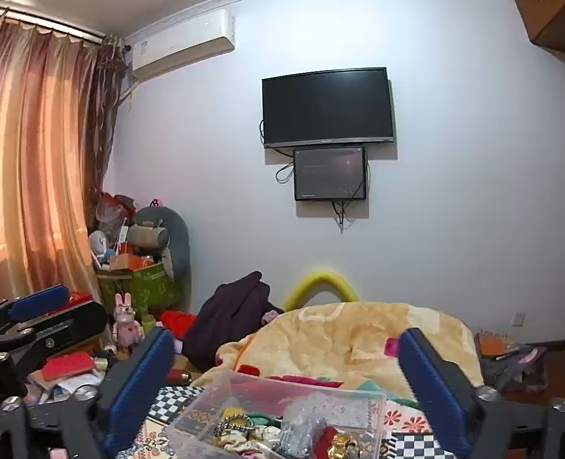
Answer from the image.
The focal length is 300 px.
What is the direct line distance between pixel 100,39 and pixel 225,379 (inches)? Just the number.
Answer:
104.5
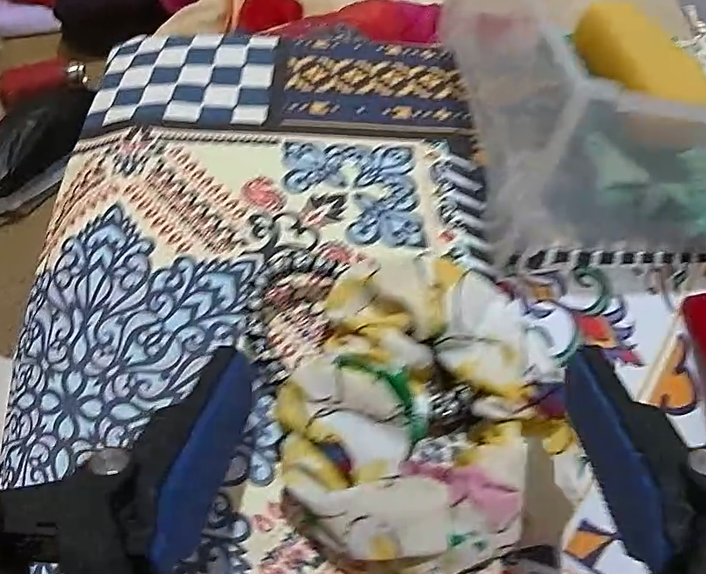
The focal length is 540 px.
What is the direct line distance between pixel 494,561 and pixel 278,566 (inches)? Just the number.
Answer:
2.2
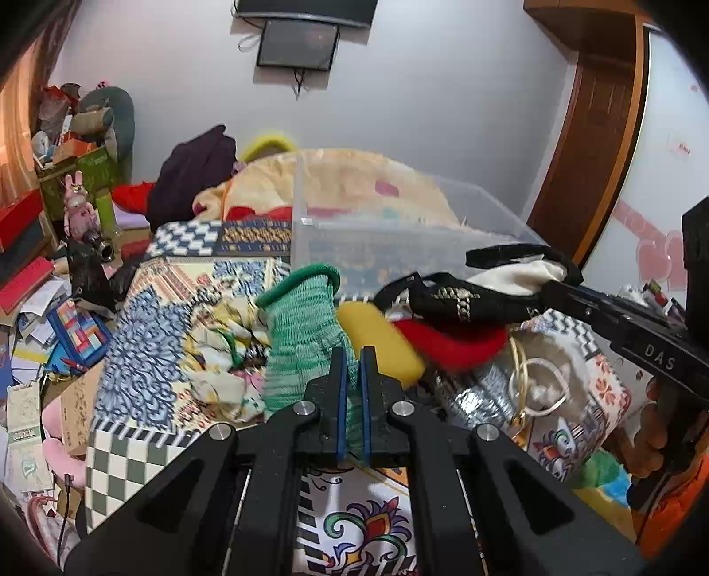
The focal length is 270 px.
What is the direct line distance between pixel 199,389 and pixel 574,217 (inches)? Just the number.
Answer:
93.2
